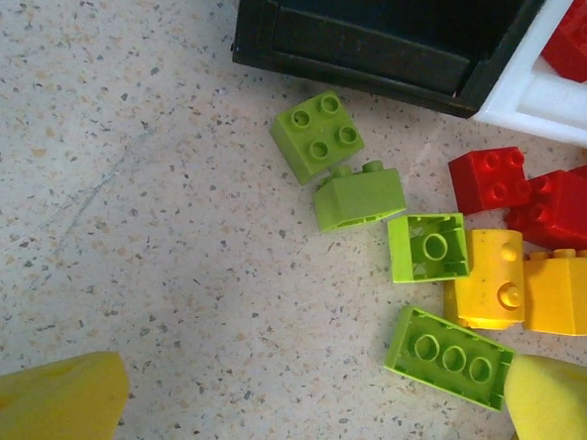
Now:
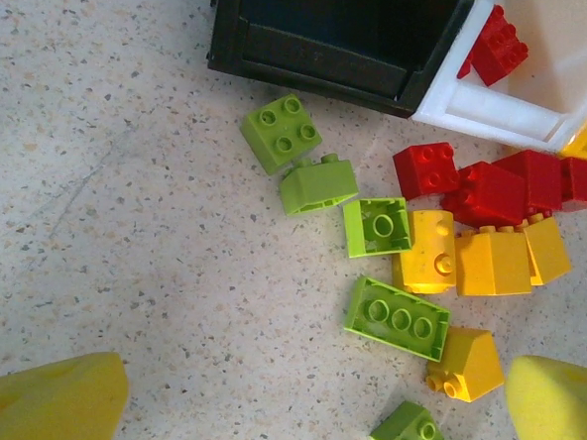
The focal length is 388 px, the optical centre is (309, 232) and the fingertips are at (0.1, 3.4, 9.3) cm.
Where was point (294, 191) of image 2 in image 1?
[331, 204]
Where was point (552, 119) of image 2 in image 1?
out of view
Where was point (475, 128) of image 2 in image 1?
[551, 129]
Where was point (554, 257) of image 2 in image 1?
out of view
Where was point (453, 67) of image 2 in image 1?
[528, 57]
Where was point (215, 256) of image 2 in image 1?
[237, 277]
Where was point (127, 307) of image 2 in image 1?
[136, 334]
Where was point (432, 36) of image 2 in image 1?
[504, 16]
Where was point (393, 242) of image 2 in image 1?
[446, 265]
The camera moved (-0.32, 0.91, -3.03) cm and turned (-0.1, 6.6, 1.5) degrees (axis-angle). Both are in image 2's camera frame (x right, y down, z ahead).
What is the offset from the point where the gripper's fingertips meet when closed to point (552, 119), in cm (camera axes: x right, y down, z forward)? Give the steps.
Same point in image 1: out of view, so can't triangulate
Depth ~ 25.3 cm
Right of the camera ~ 16.1 cm
Down from the camera ~ -7.5 cm
From the fingertips = (right, down, depth) - fingertips = (16.1, -7.5, 25.3) - (0.1, 3.4, 9.3) = (16.0, -10.9, 16.0) cm
Between the fingers? no
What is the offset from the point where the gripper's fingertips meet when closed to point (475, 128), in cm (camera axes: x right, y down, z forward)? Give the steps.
Same point in image 1: (551, 129)
Lens distortion: too large to triangulate
Depth ~ 24.2 cm
Right of the camera ~ 10.5 cm
Down from the camera ~ -6.6 cm
From the fingertips = (right, down, depth) - fingertips = (10.5, -6.6, 24.2) - (0.1, 3.4, 9.3) = (10.4, -10.0, 14.9) cm
Between the fingers? no
